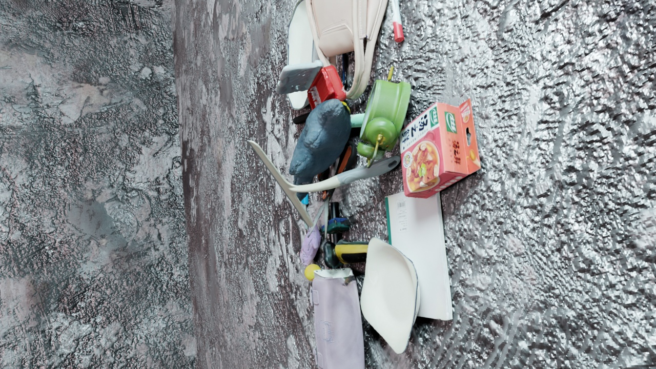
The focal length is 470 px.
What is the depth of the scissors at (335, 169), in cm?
99.8
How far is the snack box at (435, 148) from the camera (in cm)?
69.5
